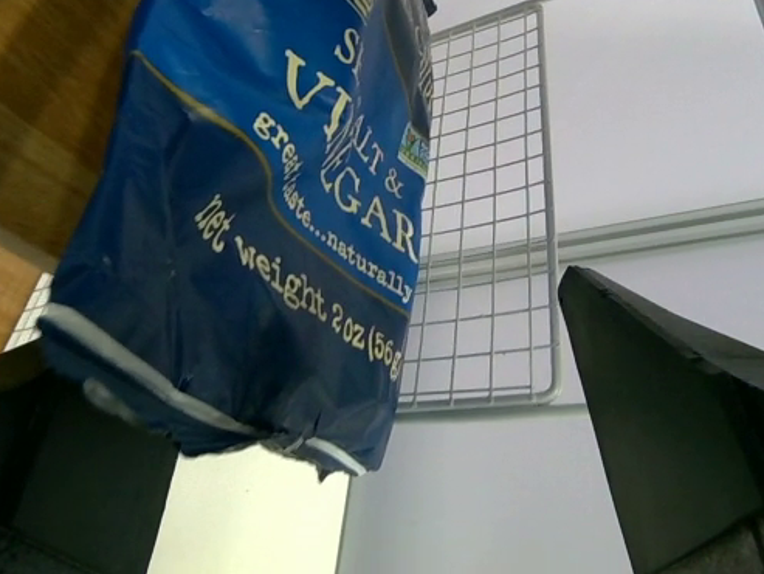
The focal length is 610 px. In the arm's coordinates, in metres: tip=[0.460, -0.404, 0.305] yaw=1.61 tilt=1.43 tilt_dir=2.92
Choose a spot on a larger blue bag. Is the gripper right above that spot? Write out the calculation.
Larger blue bag: pixel (234, 281)
Spot straight below the gripper: (389, 287)
Gap right in the image: about -0.052 m
Gap up in the image: about -0.012 m
Image right, in the arm's axes = (cos(yaw), sin(yaw)) = (cos(1.61), sin(1.61)) = (-0.039, 0.999)
Image up, in the arm's axes = (-sin(yaw), cos(yaw)) = (-0.999, -0.039)
Move = gap right * image right + gap up * image up = -0.052 * (-0.039, 0.999) + (-0.012) * (-0.999, -0.039) = (0.014, -0.051) m
Target = tip + move = (0.460, -0.404) + (0.014, -0.051) = (0.474, -0.455) m
Distance to move = sqrt(0.014^2 + (-0.051)^2) = 0.053 m
Lined up (within 0.02 m)? 0.053 >= 0.02, so no
